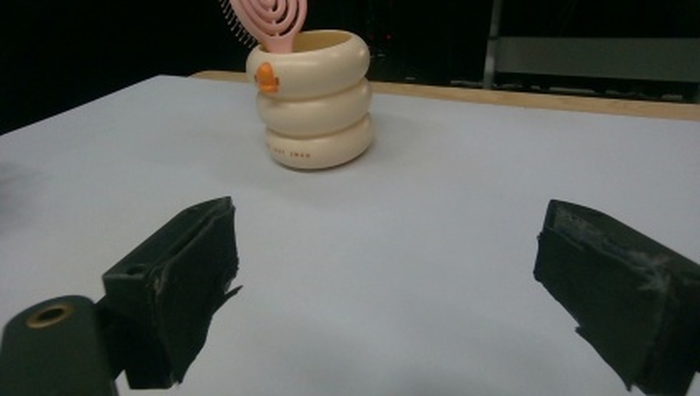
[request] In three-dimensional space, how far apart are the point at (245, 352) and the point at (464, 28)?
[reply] about 1707 mm
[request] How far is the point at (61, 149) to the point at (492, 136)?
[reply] about 472 mm
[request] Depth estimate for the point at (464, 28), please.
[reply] about 1570 mm
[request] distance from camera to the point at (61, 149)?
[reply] about 411 mm
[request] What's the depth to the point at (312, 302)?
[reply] about 201 mm
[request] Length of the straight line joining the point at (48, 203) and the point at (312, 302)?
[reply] about 275 mm
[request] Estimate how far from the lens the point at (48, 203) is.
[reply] about 314 mm
